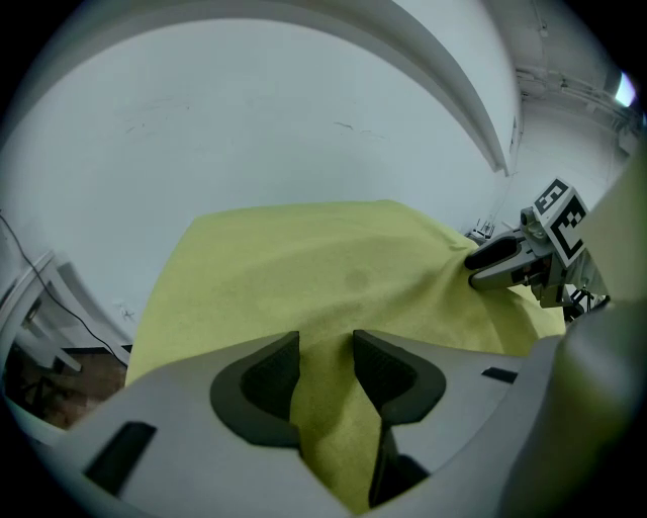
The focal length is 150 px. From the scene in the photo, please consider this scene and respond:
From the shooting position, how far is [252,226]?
0.209 metres

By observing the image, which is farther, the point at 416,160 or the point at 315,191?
the point at 416,160

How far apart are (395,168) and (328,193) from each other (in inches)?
14.87

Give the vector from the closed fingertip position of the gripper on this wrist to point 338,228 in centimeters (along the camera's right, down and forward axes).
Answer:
(1.2, -9.8, 11.2)

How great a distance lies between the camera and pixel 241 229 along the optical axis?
0.656 ft

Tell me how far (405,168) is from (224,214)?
81.3 cm

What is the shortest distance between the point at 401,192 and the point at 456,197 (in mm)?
843

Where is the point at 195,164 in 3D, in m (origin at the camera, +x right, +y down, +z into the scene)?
(-0.368, -0.269, 0.317)

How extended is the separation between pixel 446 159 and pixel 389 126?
594 millimetres

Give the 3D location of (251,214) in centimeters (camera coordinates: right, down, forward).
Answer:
(-12.7, -7.5, 24.5)

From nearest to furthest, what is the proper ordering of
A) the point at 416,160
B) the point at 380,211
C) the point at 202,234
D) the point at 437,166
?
1. the point at 202,234
2. the point at 380,211
3. the point at 416,160
4. the point at 437,166

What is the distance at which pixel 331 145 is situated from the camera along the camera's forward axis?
1.508ft

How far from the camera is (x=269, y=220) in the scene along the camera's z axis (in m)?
0.230

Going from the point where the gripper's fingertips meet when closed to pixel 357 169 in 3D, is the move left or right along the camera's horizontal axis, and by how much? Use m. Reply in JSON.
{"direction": "right", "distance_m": 0.124}

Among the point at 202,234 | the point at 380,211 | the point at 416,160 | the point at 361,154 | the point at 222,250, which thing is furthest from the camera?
the point at 416,160

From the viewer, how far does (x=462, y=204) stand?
119.2 cm

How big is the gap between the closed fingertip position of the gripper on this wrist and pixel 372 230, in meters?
0.165

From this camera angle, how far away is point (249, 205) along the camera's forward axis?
1.511 feet

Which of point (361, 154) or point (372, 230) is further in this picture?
point (361, 154)

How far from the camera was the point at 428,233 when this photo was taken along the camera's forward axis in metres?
0.244

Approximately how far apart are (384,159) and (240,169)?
1.888 feet

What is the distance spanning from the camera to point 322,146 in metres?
0.452

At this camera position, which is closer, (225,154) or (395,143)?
(225,154)

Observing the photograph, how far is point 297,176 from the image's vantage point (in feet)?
1.569

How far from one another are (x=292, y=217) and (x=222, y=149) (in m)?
0.350

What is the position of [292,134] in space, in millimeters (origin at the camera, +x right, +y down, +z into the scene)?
(-99, -386, 392)
